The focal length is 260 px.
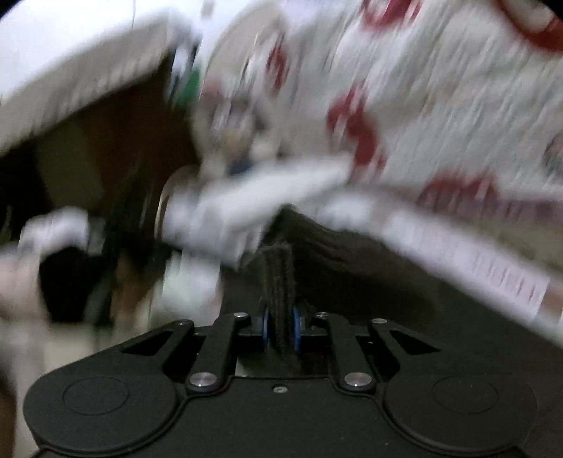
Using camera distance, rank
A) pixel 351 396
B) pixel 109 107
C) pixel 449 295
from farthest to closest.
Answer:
pixel 109 107 → pixel 449 295 → pixel 351 396

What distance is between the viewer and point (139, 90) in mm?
707

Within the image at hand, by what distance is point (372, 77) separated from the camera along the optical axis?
489 mm

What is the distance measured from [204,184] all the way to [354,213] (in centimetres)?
60.6

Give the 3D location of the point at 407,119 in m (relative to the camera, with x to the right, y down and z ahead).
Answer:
(0.274, -0.258, 0.464)

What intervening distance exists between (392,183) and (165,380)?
646 mm

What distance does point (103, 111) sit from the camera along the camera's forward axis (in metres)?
0.69

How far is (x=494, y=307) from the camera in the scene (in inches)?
9.69

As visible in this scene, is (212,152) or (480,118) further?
(212,152)

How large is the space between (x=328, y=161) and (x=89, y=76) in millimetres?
842

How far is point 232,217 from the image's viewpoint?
0.63 meters

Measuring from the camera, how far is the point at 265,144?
94.3 centimetres

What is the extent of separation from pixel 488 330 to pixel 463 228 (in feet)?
0.88

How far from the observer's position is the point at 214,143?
1.10 metres

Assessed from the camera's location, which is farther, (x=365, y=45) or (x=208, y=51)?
(x=208, y=51)

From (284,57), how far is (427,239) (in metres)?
0.83

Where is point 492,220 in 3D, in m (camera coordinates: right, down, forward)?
(0.395, -0.041, 0.365)

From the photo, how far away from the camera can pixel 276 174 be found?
75.0 centimetres

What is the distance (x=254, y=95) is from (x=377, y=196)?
0.76 metres

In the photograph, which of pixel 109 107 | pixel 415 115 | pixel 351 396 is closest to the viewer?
pixel 351 396

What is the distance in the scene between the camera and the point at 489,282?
0.30 metres

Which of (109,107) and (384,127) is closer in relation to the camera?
(384,127)

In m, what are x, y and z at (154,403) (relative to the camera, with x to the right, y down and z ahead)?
(-0.027, 0.035, 0.044)
